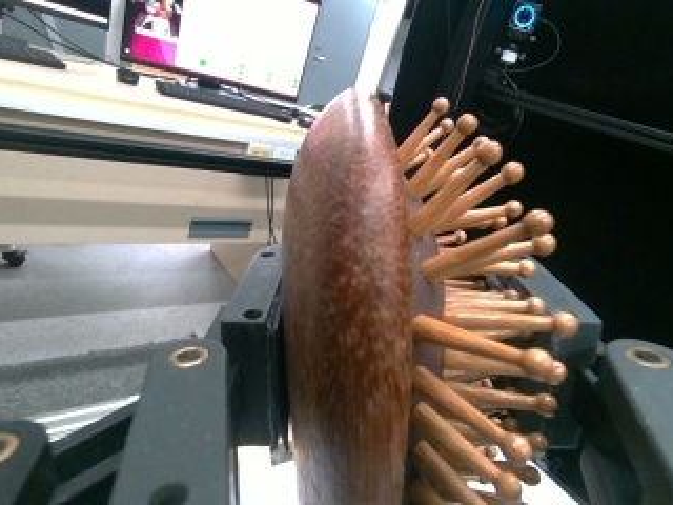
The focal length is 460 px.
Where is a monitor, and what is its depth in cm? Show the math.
Location: (234, 41)
Endpoints: (120, 49), (308, 49)
Apparent size = 308 - 120 = 188 px
Actual size ≈ 62.8 cm
Depth = focal length * actual size / apparent size = 460 * 62.8 / 188 = 153.7 cm
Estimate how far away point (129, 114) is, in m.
1.127
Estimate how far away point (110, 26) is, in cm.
135.0
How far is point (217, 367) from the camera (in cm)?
7.1
